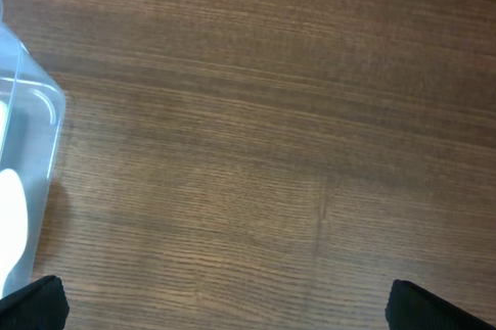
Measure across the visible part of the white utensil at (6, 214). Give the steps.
Real size ≈ 6.6 cm
Edges: (6, 170), (6, 278)
Apparent size = 278 − 170 = 108 px
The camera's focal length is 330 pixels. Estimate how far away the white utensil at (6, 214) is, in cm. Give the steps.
Depth = focal length × real size / apparent size = 330 × 6.6 / 108 = 20.2 cm
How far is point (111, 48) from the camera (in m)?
0.239
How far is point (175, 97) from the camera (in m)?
0.236
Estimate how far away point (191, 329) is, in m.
0.214
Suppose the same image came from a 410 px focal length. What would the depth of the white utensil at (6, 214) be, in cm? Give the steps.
Depth = focal length × real size / apparent size = 410 × 6.6 / 108 = 25.1 cm
